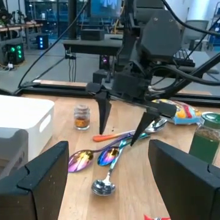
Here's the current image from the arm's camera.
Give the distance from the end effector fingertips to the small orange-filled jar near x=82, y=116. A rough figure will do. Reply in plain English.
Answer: The gap from the gripper tips to the small orange-filled jar near x=82, y=116 is around 38 cm.
